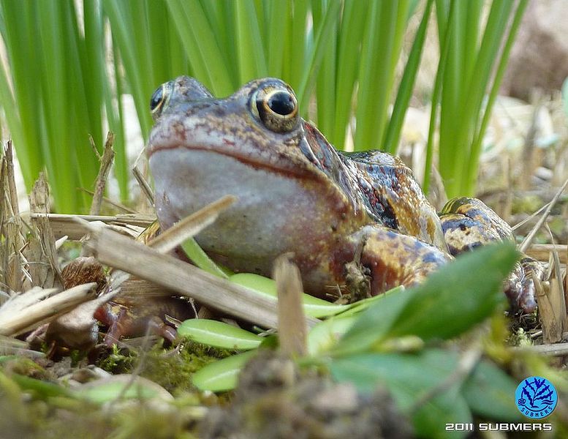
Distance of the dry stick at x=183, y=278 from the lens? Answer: ~128 millimetres
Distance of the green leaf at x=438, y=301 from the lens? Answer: ~106 millimetres
